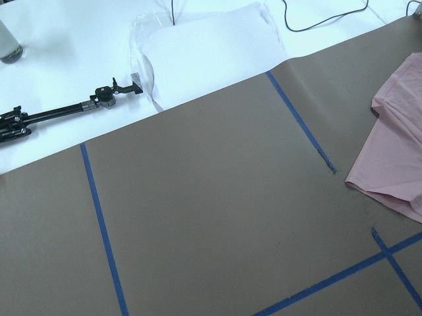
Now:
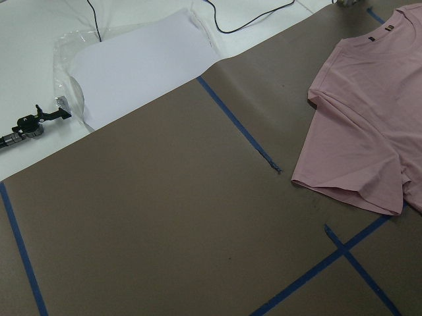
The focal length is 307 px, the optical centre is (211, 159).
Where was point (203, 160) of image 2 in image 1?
[263, 150]
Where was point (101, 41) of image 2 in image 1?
[174, 24]
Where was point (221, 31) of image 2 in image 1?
[290, 29]
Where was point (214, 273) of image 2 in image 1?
[263, 253]
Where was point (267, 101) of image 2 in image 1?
[331, 103]
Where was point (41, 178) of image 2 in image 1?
[117, 145]
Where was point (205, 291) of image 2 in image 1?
[253, 267]
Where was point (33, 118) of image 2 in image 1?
[109, 89]
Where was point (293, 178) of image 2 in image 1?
[347, 179]
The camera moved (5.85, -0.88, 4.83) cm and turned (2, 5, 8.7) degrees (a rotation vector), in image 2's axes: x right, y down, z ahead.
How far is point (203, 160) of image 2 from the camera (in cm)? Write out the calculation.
In image 1: (263, 150)
Lens distortion: small
Without the rotation = (263, 150) rotated by (-2, -5, -8.7) degrees = (235, 155)
Disparity in x = 235 - 203 = 32 px
Pixels from centre = 235 - 211 = 24 px
Depth = (focal length × move right - pixels from centre × move ahead) / disparity = (307 × 5.85 - 24 × 4.83) / 32 = (1795.95 - 115.92) / 32 = 1680.03 / 32 = 52.5 cm
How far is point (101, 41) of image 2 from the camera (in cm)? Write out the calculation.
In image 1: (174, 24)
Lens distortion: small
Without the rotation = (174, 24) rotated by (-2, -5, -8.7) degrees = (128, 44)
Disparity in x = 128 - 101 = 27 px
Pixels from centre = 128 - 211 = -83 px
Depth = (focal length × move right - pixels from centre × move ahead) / disparity = (307 × 5.85 - (-83) × 4.83) / 27 = (1795.95 - (-400.89)) / 27 = 2196.84 / 27 = 81.4 cm
